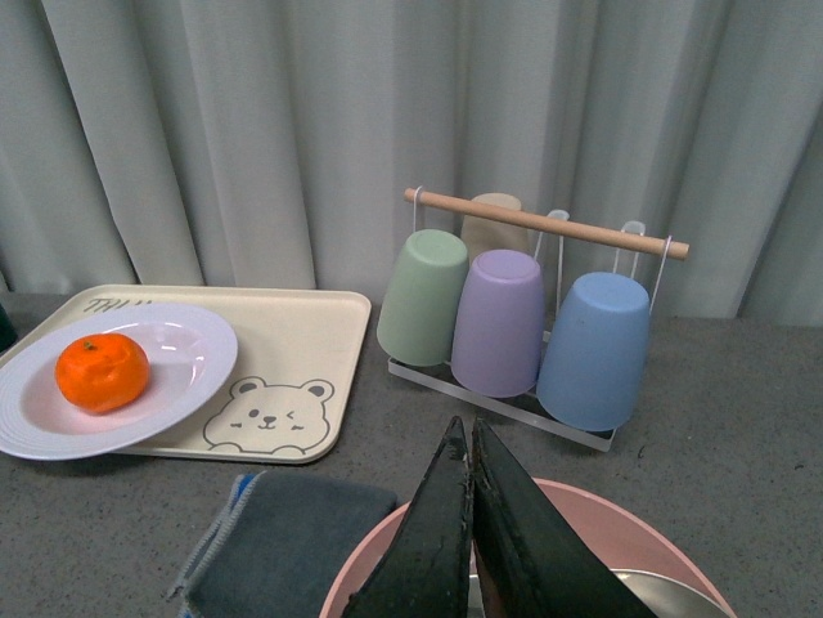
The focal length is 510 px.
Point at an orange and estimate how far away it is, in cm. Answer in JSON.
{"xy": [100, 372], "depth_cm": 45.2}
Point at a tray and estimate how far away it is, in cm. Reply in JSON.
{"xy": [298, 337], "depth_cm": 58.4}
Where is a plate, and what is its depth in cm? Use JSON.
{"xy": [189, 344], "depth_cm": 54.9}
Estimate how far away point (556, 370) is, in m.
0.391
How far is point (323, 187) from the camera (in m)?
0.583
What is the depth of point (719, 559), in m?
0.363
